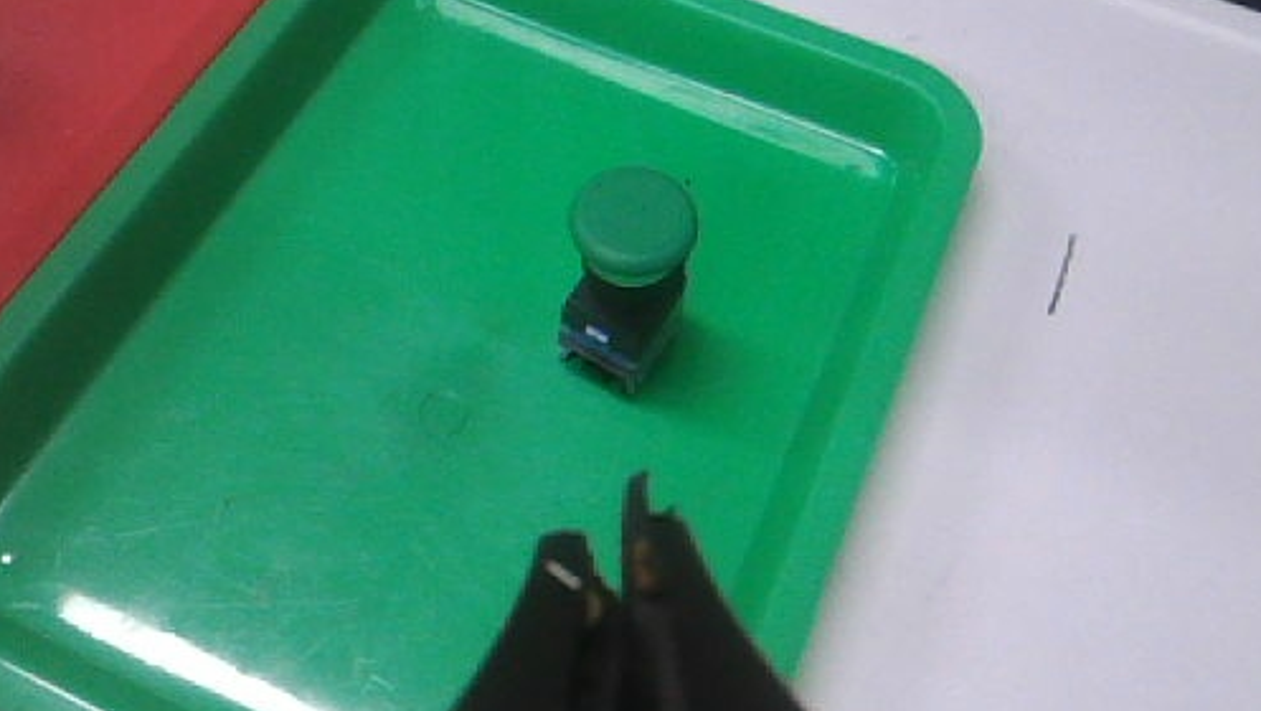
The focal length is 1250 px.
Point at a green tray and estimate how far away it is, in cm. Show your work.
Pixel: (298, 440)
Opposite edges: (94, 203), (825, 585)
Size in pixels = √((825 - 94)² + (585 - 203)²) = 825 px
Actual size ≈ 25.7 cm
Distance = focal length × actual size / size in pixels = 1250 × 25.7 / 825 = 38.9 cm
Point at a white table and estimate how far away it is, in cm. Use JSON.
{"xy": [1160, 465], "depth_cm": 40.8}
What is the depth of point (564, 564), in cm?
10.3
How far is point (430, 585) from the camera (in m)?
0.371
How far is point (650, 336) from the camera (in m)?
0.388
